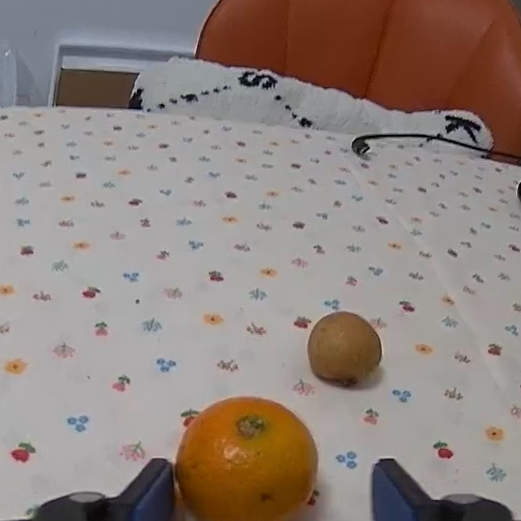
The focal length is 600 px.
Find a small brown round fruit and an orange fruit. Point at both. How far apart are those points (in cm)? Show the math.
Small brown round fruit: at (343, 347), depth ~ 21.4 cm
Orange fruit: at (244, 459), depth ~ 14.9 cm
Difference across the image ~ 4.1 cm
Depth difference = 21.4 - 14.9 = 6.5 cm
Straight-line distance = sqrt(difference across the image**2 + depth difference**2) = sqrt(4.1**2 + 6.5**2) = 7.7 cm
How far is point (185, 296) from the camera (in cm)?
25.1
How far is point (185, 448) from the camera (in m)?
0.156
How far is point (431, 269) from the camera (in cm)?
30.8
